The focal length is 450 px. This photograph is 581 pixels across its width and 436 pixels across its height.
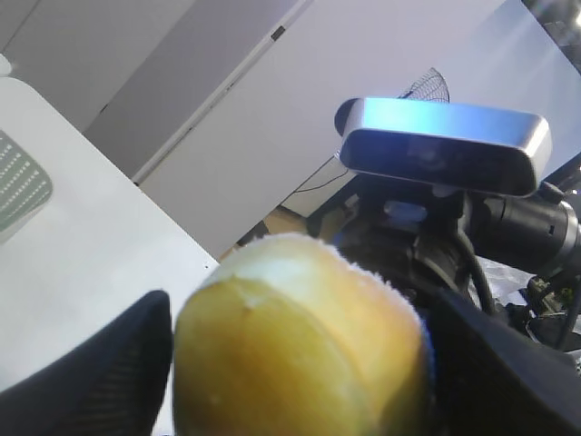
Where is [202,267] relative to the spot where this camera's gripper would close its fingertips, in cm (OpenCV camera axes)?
(-13.6, 6.5, 55.2)

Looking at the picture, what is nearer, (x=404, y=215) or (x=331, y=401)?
(x=331, y=401)

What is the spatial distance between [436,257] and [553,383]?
0.344 ft

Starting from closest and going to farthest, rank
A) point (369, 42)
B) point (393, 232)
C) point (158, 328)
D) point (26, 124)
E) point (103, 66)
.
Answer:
point (158, 328)
point (393, 232)
point (26, 124)
point (369, 42)
point (103, 66)

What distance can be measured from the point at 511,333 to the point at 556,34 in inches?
114.78

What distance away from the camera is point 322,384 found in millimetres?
78

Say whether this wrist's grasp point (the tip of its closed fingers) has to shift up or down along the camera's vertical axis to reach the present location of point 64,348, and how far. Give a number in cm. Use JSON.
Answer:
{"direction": "down", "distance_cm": 10.3}

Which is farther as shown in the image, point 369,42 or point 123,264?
point 369,42

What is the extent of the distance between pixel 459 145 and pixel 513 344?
95 mm

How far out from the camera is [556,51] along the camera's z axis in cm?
243.1

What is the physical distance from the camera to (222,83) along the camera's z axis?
1308 mm

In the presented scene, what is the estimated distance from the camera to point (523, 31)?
93.32 inches

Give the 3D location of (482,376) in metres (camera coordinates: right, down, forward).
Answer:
(0.038, 0.034, 0.089)

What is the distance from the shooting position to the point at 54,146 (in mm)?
611

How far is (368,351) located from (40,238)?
0.49 meters

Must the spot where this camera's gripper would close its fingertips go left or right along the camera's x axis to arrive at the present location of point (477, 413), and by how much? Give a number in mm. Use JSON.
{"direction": "right", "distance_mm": 36}

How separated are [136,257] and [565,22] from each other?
2719 mm

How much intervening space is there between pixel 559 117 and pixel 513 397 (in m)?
3.00

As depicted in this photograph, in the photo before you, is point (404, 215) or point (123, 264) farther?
point (123, 264)

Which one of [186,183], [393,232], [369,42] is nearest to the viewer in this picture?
[393,232]

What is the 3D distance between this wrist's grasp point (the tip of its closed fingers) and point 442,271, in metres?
0.08

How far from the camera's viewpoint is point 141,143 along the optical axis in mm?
1504

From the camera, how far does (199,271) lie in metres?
0.66

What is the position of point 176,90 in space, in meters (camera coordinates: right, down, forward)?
(-0.368, -0.362, 1.435)

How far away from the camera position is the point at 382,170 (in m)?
0.19

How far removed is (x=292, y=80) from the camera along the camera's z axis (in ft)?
4.18

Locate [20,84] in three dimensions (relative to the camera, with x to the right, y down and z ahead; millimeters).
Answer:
(-393, -173, 654)
